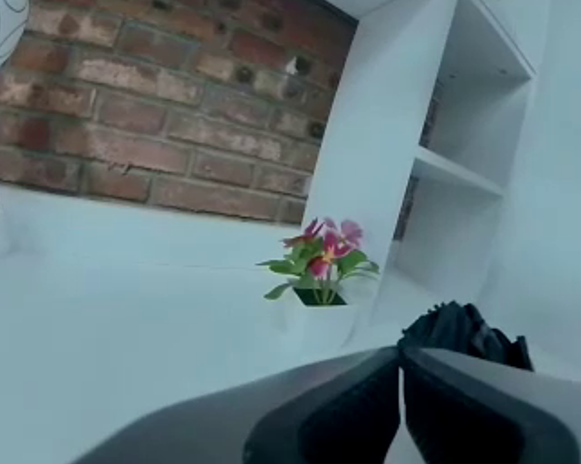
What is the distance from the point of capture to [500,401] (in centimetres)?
5.1

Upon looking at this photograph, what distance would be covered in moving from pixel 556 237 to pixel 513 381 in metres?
0.605

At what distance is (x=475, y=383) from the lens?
6.3 cm

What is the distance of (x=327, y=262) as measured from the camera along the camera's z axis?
289 millimetres

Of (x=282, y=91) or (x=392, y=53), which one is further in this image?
(x=282, y=91)

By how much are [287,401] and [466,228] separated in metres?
0.552

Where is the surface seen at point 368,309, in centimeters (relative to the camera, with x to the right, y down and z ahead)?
(9.9, 10.5, 34.8)

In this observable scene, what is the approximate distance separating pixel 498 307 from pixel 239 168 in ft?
2.202

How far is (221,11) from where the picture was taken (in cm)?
45.4

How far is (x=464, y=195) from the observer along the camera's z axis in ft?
1.604

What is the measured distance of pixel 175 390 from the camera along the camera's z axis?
24.8 cm

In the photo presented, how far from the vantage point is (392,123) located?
0.330 metres

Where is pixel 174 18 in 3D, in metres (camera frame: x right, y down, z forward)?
(-0.240, -0.366, 0.435)

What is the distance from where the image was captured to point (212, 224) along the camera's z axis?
0.497 m

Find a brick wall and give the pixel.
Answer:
[145, 96]

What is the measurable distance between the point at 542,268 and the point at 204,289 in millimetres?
670

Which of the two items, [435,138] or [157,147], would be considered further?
[435,138]
